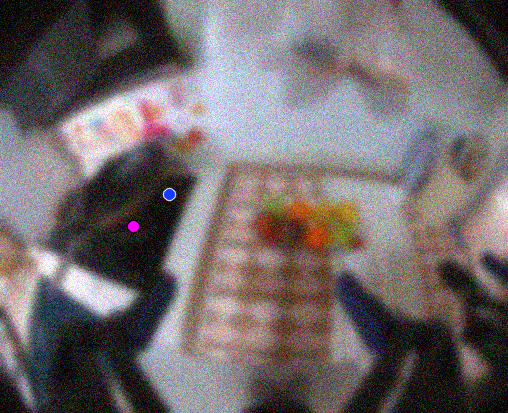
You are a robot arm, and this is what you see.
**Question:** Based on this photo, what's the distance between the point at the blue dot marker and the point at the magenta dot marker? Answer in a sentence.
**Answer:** Between the point at the blue dot marker and the point at the magenta dot marker, the distance is 17.3 cm.

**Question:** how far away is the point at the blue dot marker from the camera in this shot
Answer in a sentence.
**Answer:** The picture puts the point at the blue dot marker at a depth of 56.5 cm.

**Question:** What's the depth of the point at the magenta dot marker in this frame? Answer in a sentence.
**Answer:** The picture puts the point at the magenta dot marker at a depth of 42.4 cm.

